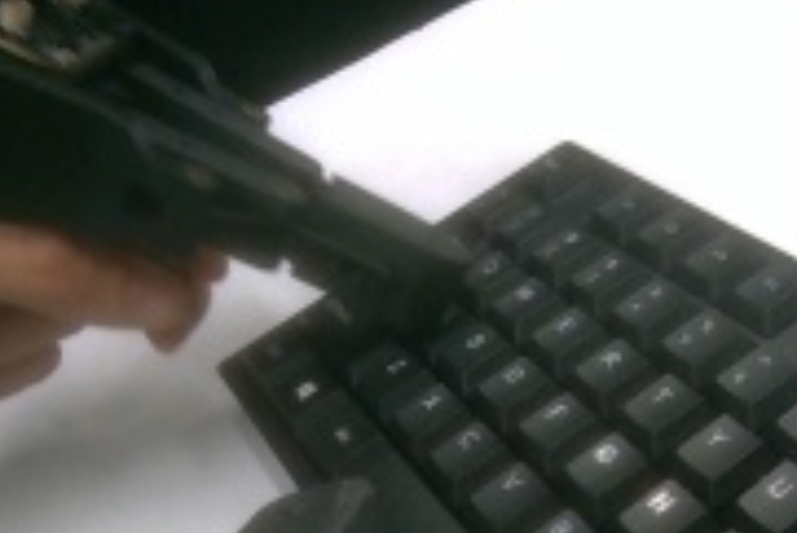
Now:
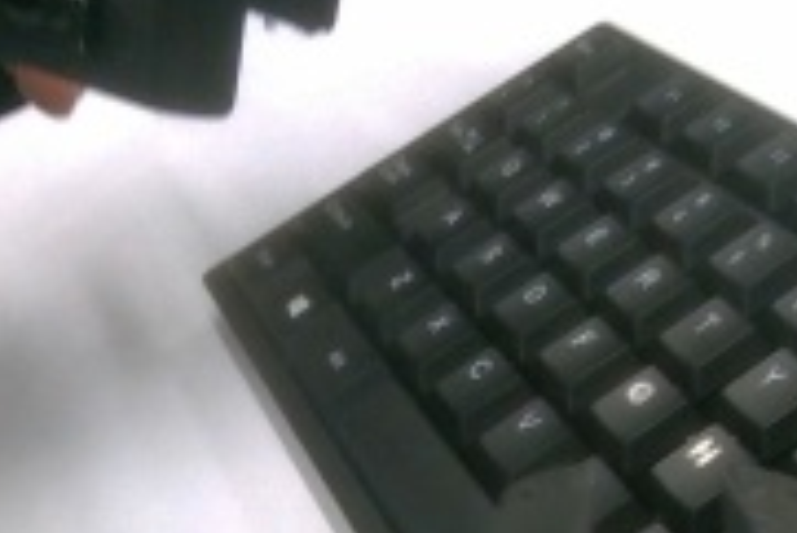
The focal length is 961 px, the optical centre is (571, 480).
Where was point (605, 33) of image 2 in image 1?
[568, 150]
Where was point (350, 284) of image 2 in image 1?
[351, 370]
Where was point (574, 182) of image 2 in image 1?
[545, 279]
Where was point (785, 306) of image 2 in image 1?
[727, 379]
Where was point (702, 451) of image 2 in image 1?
[660, 501]
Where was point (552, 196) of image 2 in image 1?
[526, 291]
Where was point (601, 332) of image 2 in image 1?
[571, 406]
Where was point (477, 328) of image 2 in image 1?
[465, 404]
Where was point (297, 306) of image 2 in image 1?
[305, 390]
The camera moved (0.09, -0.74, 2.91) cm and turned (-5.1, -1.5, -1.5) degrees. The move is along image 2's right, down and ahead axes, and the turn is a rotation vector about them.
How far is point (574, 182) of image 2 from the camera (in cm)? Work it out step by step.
Match in image 1: (545, 279)
Lens distortion: small
Without the rotation = (545, 279) rotated by (5.1, 1.5, 1.5) degrees = (576, 188)
Parallax in y = 188 - 182 = 6 px, too small to triangulate
Depth ~ 22.0 cm
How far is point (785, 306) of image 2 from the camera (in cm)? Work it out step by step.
Match in image 1: (727, 379)
Lens distortion: small
Without the rotation = (727, 379) rotated by (5.1, 1.5, 1.5) degrees = (759, 295)
Parallax in x = 759 - 785 = -26 px
Pixels from centre = 759 - 571 = 188 px
Depth = (focal length * move right - pixels from centre * move ahead) / parallax = (961 * 0.09 - 188 * 2.91) / (-26) = (86.49 - 547.08) / (-26) = -460.59 / (-26) = 17.7 cm
